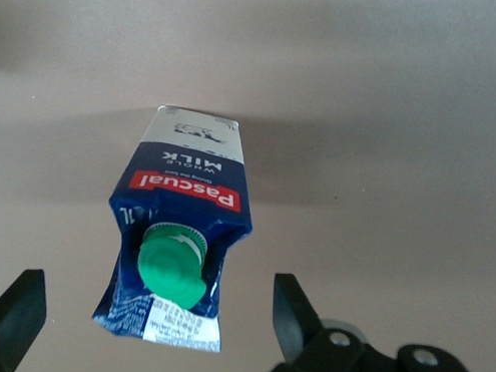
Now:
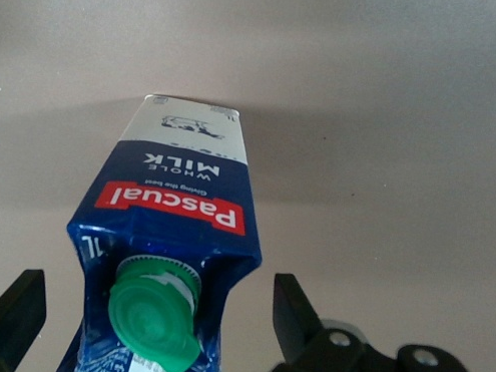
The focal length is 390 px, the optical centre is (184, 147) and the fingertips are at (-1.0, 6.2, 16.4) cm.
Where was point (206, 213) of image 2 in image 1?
[212, 195]
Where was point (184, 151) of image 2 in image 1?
[194, 151]
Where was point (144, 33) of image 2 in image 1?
[160, 53]
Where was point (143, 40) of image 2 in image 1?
[159, 59]
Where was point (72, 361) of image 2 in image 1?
[108, 302]
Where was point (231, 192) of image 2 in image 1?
[231, 182]
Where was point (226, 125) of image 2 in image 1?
[228, 133]
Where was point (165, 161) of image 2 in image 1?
[179, 158]
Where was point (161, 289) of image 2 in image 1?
[178, 245]
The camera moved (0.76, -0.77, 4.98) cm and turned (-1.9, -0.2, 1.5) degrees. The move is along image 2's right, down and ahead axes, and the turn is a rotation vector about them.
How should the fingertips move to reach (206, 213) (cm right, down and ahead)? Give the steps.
In image 1: (212, 195)
Lens distortion: small
With the camera's turn undone = (212, 195) rotated by (1.9, 0.2, -1.5) degrees = (214, 181)
Shift in y = 181 - 213 = -32 px
Pixels from centre = 181 - 147 = 34 px
Depth = (focal length * move down - pixels from centre * move ahead) / shift = (390 * (-0.77) - 34 * 4.98) / (-32) = (-300.3 - 169.32) / (-32) = -469.62 / (-32) = 14.7 cm
Right of the camera = (x - centre x) * depth / focal length = (206 - 184) * 14.7 / 390 = 0.8 cm
Down from the camera = (y - centre y) * depth / focal length = (213 - 147) * 14.7 / 390 = 2.5 cm
From the fingertips = (right, down, depth) - fingertips = (0.8, 2.5, 14.7) - (-1.0, 6.2, 16.4) = (1.8, -3.7, -1.7) cm
Would closing now pinch that exact spot? no
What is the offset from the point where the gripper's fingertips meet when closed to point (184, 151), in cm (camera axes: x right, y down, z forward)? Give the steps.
In image 1: (194, 151)
Lens distortion: small
With the camera's turn undone = (194, 151) rotated by (1.9, 0.2, -1.5) degrees = (195, 138)
Shift in y = 138 - 151 = -13 px
Pixels from centre = 138 - 147 = -9 px
Depth = (focal length * move down - pixels from centre * move ahead) / shift = (390 * (-0.77) - (-9) * 4.98) / (-13) = (-300.3 - (-44.82)) / (-13) = -255.48 / (-13) = 19.7 cm
Right of the camera = (x - centre x) * depth / focal length = (184 - 184) * 19.7 / 390 = 0.0 cm
Down from the camera = (y - centre y) * depth / focal length = (151 - 147) * 19.7 / 390 = 0.2 cm
From the fingertips = (right, down, depth) - fingertips = (0.0, 0.2, 19.7) - (-1.0, 6.2, 16.4) = (1.0, -6.0, 3.3) cm
Would closing now pinch that exact spot? no
